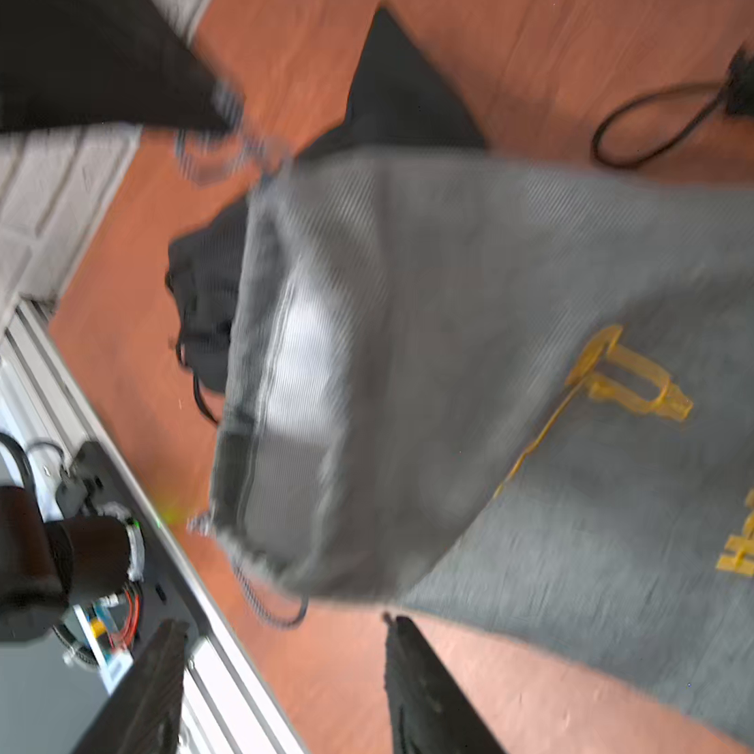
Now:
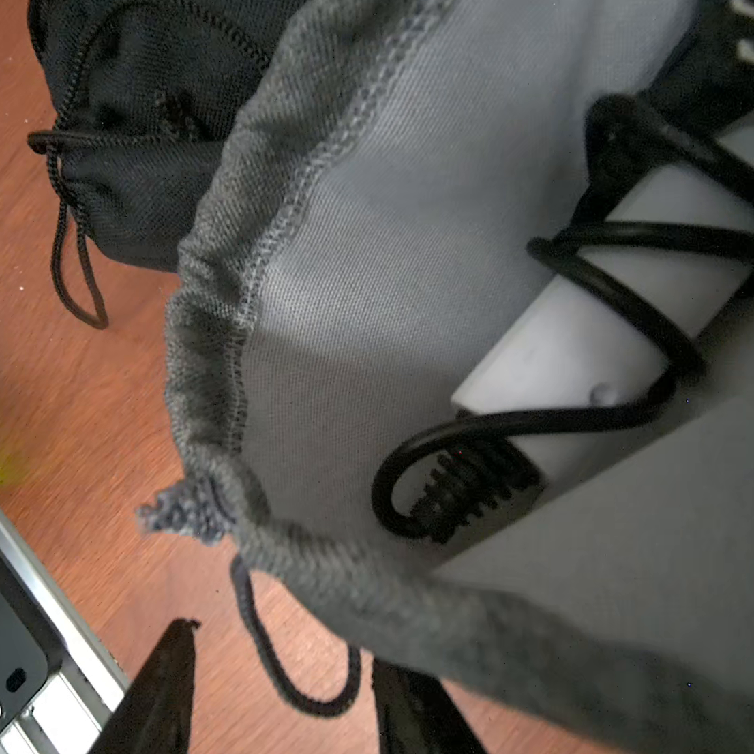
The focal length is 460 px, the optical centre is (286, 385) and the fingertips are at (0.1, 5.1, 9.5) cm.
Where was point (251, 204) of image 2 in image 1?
[244, 382]
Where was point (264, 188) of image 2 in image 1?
[248, 376]
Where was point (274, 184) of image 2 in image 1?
[252, 373]
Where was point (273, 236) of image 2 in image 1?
[263, 391]
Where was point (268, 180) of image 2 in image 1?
[249, 373]
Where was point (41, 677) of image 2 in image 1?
[195, 638]
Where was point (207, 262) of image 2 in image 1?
[232, 410]
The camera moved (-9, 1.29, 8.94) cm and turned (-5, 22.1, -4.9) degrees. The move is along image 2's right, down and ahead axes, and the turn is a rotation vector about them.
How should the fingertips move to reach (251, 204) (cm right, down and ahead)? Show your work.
In image 1: (244, 382)
Lens distortion: small
Without the rotation = (244, 382) rotated by (5, -22.1, 4.9) degrees = (50, 326)
Parallax in x = 50 − 251 = -201 px
Pixels from centre = 50 − 286 = -236 px
Depth = (focal length × move right − pixels from centre × move ahead) ÷ parallax = (460 × (-9) − (-236) × 8.94) ÷ (-201) = (-4140 − (-2109.84)) ÷ (-201) = -2030.16 ÷ (-201) = 10.1 cm
Right of the camera ≈ -0.8 cm
Down from the camera ≈ -3.7 cm
Offset = (right, down, depth) − fingertips = (-0.8, -3.7, 10.1) − (0.1, 5.1, 9.5) = (-0.9, -8.8, 0.6) cm
Would the fingertips close on that exact spot? no
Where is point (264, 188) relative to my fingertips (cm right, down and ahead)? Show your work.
In image 1: (248, 376)
Lens distortion: small
Without the rotation = (248, 376) rotated by (5, -22.1, 4.9) degrees = (56, 320)
Parallax in x = 56 − 264 = -208 px
Pixels from centre = 56 − 286 = -230 px
Depth = (focal length × move right − pixels from centre × move ahead) ÷ parallax = (460 × (-9) − (-230) × 8.94) ÷ (-208) = (-4140 − (-2056.2)) ÷ (-208) = -2083.8 ÷ (-208) = 10.0 cm
Right of the camera ≈ -0.5 cm
Down from the camera ≈ -4.0 cm
Offset = (right, down, depth) − fingertips = (-0.5, -4.0, 10.0) − (0.1, 5.1, 9.5) = (-0.6, -9.1, 0.5) cm
Would the fingertips close on that exact spot? no
